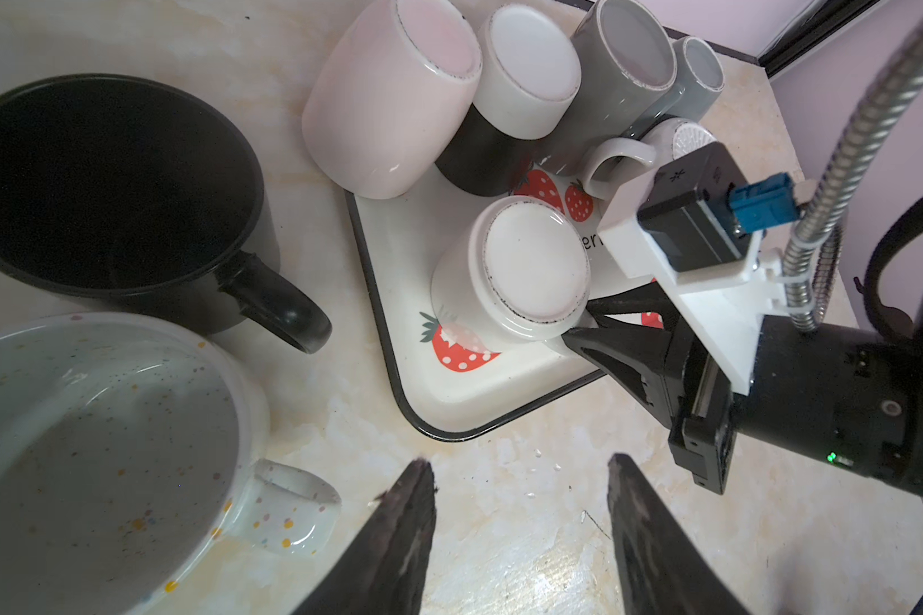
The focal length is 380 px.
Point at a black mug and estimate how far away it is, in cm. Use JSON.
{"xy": [108, 181], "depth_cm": 16.4}
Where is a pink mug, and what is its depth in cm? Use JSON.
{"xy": [393, 94], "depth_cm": 18.8}
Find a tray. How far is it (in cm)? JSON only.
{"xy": [457, 396], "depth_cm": 25.7}
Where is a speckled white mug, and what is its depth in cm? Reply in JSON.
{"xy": [91, 458], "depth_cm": 16.8}
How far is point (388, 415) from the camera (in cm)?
23.7
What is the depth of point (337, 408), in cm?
22.6
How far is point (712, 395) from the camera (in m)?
0.16
